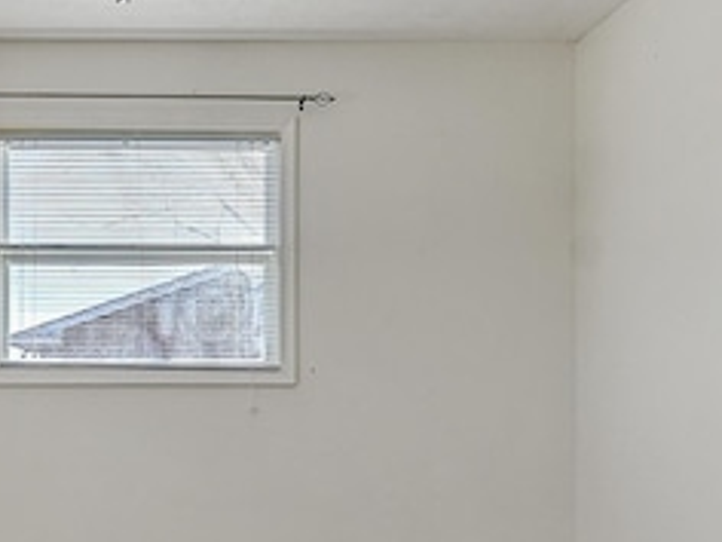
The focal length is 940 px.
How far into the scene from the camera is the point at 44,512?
3.63m

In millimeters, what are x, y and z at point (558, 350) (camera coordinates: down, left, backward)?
(357, -796, -4182)

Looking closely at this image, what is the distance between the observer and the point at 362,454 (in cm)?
394

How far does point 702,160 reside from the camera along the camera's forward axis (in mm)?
3407

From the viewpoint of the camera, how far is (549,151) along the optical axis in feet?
14.0

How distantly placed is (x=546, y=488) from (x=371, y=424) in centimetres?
78

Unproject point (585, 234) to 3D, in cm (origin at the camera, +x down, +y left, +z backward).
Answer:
(-12, -88, -415)

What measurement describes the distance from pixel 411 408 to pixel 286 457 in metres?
0.56

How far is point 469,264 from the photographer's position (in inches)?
163

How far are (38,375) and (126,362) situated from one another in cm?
37

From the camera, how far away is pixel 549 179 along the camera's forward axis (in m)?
4.25

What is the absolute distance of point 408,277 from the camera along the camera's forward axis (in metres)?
4.07

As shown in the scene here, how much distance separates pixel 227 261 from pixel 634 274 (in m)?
1.56

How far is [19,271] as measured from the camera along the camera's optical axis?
375 cm

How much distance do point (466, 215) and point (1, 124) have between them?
1.97 m

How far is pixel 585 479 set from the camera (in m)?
4.04

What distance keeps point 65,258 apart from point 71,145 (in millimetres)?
476

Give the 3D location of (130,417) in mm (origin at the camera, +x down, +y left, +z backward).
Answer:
(608, 957, -3755)
